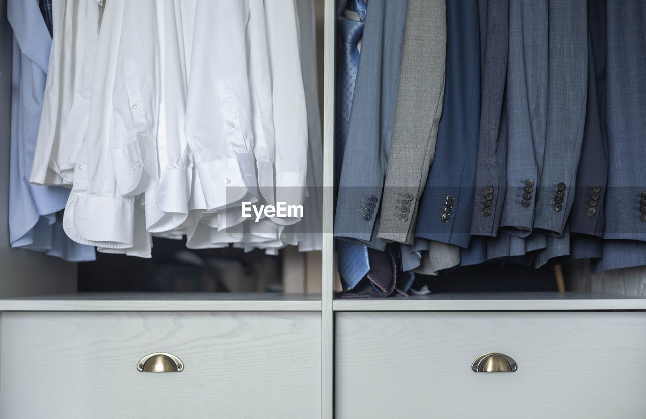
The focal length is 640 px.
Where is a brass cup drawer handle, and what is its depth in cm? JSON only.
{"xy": [160, 363], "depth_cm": 115.3}
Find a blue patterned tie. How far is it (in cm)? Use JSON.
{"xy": [351, 263], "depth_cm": 125.2}
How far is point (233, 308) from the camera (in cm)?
114.9
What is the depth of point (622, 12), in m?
1.18
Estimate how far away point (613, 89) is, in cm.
116.8
